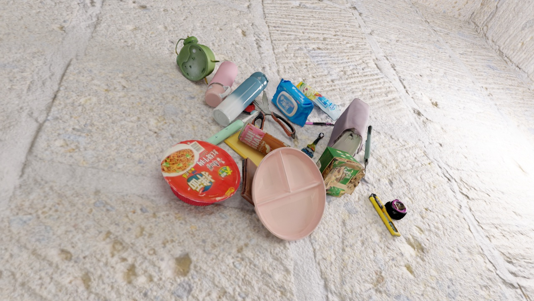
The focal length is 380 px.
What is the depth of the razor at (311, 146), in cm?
123.1
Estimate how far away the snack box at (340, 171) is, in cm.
110.8
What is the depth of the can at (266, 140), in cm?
108.8
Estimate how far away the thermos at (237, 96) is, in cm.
116.6
